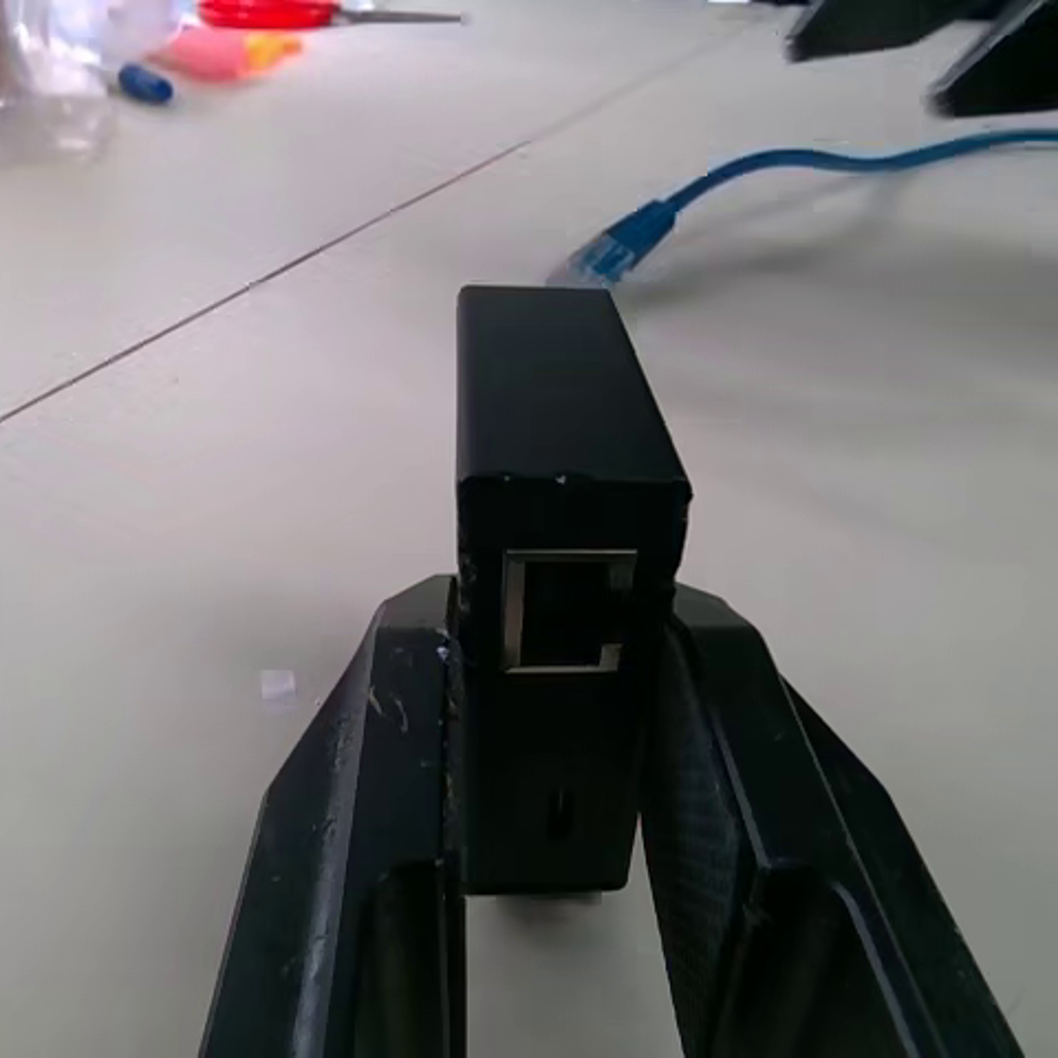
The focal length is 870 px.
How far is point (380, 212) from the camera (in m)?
0.287
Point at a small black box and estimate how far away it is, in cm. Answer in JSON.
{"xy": [571, 479], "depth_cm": 7.2}
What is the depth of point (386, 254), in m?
0.262
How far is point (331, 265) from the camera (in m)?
0.257
